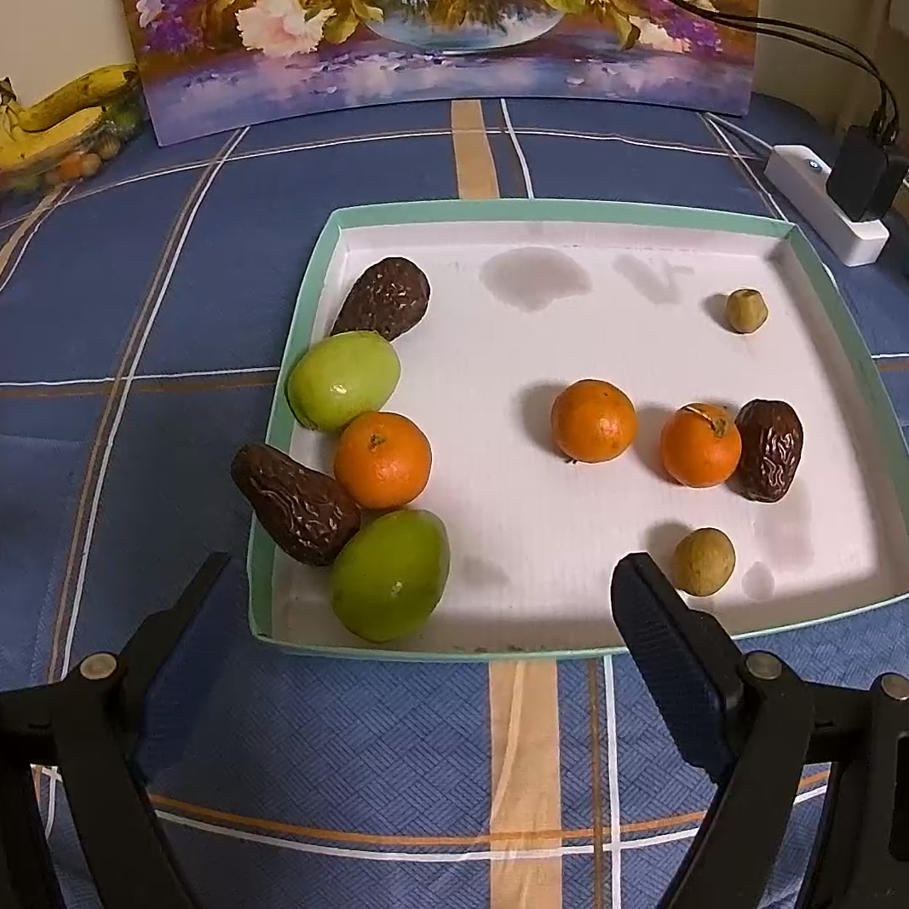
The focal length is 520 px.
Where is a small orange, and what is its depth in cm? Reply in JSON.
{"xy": [383, 457], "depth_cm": 19.3}
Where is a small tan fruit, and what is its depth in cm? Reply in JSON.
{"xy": [705, 557], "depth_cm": 17.0}
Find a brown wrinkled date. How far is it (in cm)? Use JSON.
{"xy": [771, 430], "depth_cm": 18.5}
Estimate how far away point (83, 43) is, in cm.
38.1
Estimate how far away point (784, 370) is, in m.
0.23
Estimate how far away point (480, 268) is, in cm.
28.3
